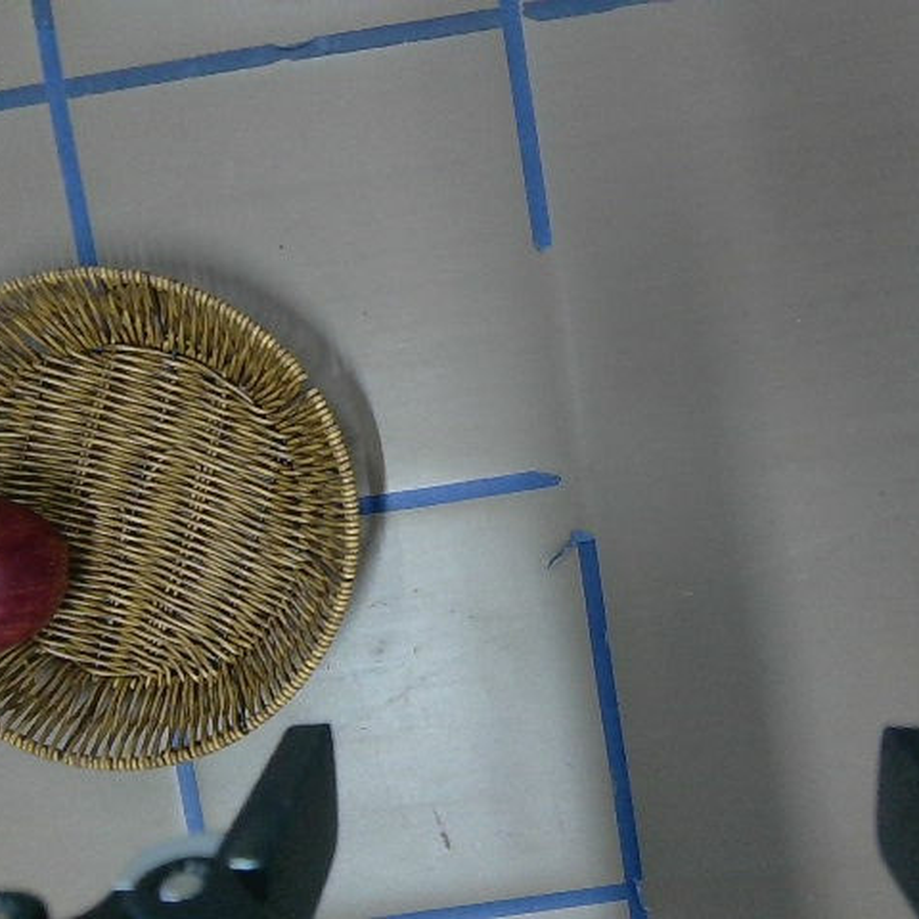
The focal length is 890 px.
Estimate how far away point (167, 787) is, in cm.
48.4
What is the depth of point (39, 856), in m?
0.487
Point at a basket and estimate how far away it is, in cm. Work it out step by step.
Position in the image: (112, 401)
Edges: (128, 270), (128, 768)
Size in the image = 768 - 270 = 498 px
Physical size ≈ 25.2 cm
Distance from the camera = focal length × physical size / size in the image = 890 × 25.2 / 498 = 45.0 cm
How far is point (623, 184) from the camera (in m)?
0.459
